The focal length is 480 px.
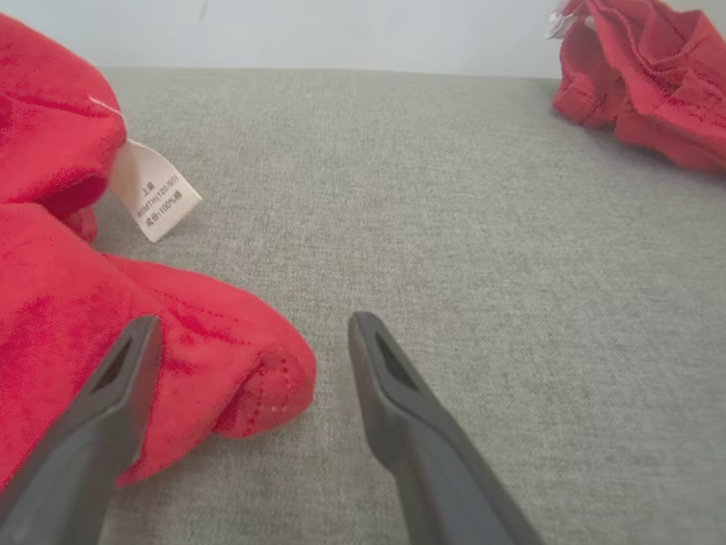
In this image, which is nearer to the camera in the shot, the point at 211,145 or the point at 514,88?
the point at 211,145

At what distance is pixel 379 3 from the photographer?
0.45 meters

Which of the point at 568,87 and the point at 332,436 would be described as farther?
the point at 568,87

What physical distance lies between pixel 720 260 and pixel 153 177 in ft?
0.68

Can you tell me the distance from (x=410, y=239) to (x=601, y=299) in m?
0.07

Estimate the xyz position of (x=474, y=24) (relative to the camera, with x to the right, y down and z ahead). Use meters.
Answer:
(0.097, -0.221, 0.462)

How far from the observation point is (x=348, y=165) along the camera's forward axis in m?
0.21

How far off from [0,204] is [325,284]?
0.321ft

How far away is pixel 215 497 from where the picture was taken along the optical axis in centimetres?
10.3

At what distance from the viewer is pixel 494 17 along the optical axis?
46.1 centimetres

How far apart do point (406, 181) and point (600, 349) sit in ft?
0.32

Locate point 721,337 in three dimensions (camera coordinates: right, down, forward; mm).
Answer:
(111, 21, 165)

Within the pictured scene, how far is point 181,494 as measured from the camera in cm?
10.2

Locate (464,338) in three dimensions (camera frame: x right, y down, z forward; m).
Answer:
(0.030, 0.020, 0.148)

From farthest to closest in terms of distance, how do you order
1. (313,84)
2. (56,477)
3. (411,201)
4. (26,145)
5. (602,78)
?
(313,84) → (602,78) → (411,201) → (26,145) → (56,477)

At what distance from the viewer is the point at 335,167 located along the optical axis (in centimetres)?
21.2

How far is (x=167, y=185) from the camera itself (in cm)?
15.1

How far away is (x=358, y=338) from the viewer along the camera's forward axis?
10.3cm

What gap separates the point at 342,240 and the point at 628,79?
0.526ft

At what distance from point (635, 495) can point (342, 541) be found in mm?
72

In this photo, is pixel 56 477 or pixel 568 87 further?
pixel 568 87

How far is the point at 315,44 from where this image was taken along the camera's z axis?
0.46 metres

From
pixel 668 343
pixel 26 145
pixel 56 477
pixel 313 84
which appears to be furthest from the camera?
pixel 313 84
